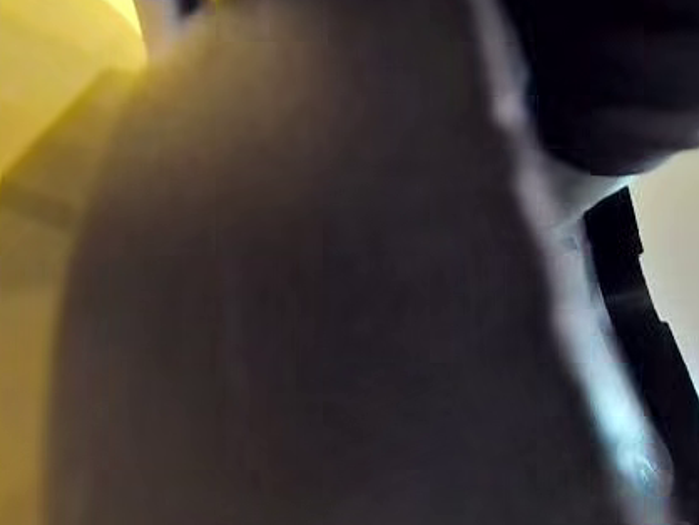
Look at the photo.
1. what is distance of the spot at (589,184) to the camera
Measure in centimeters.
6.3
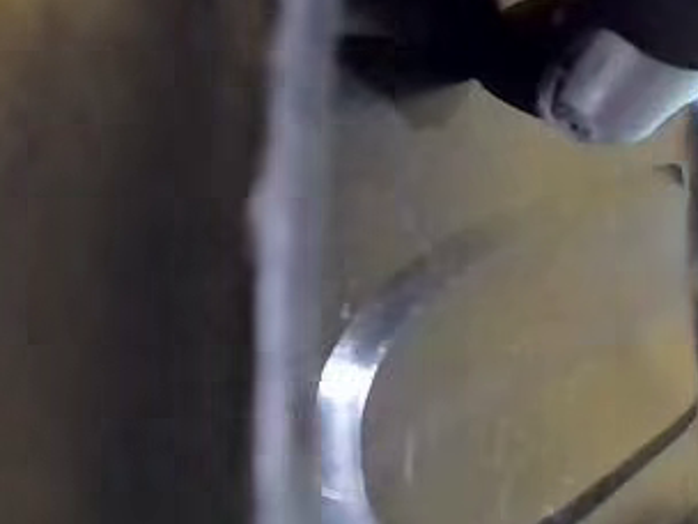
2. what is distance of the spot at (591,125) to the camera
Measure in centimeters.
10.1
